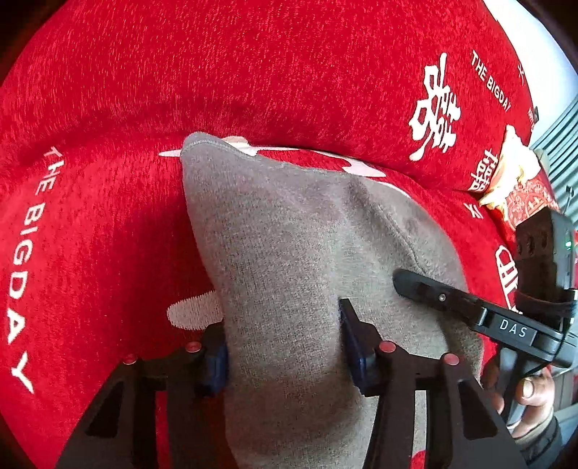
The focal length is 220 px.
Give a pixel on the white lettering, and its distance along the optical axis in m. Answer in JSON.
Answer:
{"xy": [195, 313], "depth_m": 0.138}

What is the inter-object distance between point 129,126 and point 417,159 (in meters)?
0.403

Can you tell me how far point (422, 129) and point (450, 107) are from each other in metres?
0.106

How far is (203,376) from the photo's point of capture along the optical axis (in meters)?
0.064

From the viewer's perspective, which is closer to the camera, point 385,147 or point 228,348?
point 228,348

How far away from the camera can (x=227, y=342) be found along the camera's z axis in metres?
0.082

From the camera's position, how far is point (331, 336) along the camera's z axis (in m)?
0.090

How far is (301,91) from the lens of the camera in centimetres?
17.5

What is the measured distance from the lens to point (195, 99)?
152 millimetres

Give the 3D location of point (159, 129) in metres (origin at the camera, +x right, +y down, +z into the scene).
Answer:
(-0.129, -0.114, 0.168)

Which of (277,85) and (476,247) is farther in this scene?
(476,247)

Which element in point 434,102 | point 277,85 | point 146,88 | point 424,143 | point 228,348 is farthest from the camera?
point 424,143

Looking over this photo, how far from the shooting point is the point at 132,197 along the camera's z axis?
17.1 cm

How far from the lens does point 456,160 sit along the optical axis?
0.352 meters

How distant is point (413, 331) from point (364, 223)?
0.259 feet

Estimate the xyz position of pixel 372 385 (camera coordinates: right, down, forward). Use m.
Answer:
(0.029, 0.050, 0.064)

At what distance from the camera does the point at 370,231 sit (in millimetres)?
143

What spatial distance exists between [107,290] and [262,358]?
0.440 feet

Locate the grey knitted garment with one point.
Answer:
(289, 260)
